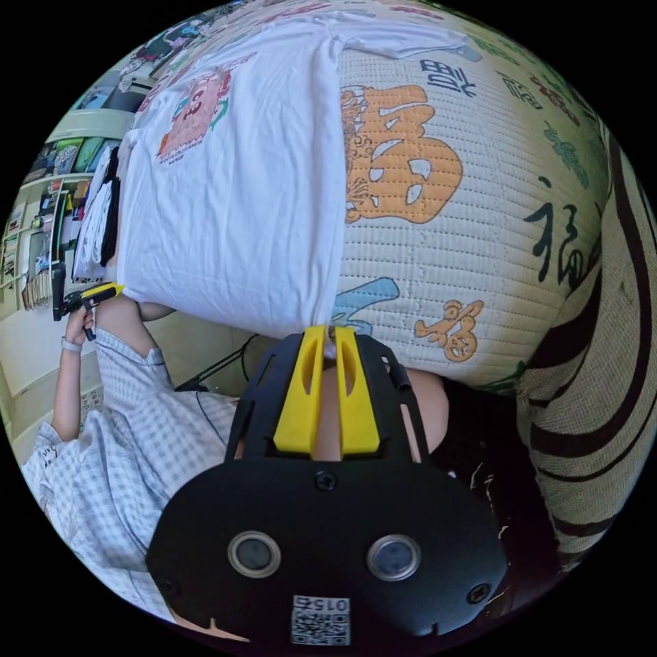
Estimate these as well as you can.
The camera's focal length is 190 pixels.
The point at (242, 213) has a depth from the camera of 7 in.
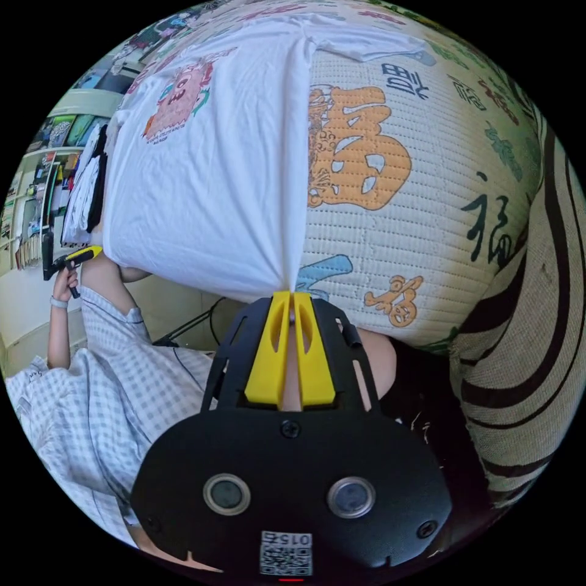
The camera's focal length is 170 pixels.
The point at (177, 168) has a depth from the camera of 7 in.
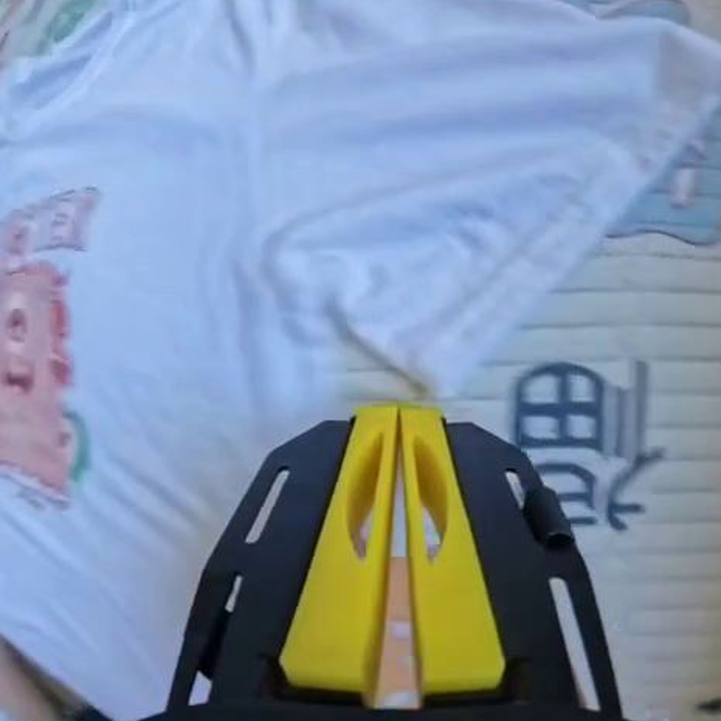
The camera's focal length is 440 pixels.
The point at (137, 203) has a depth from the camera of 10 in.
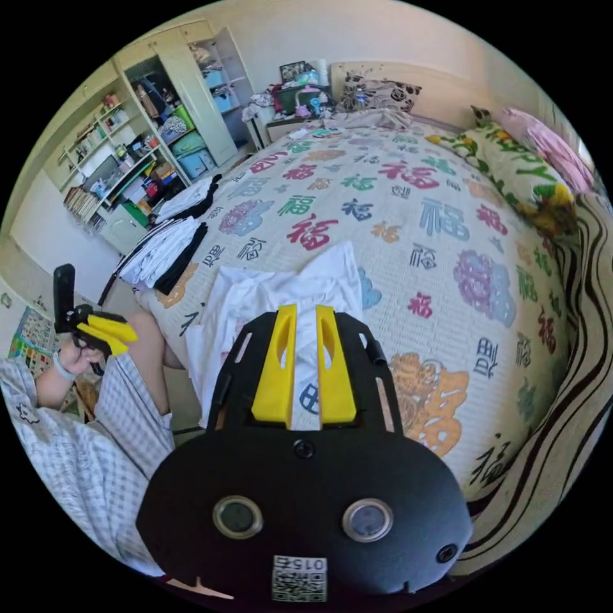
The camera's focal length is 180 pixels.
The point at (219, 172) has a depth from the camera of 75 in.
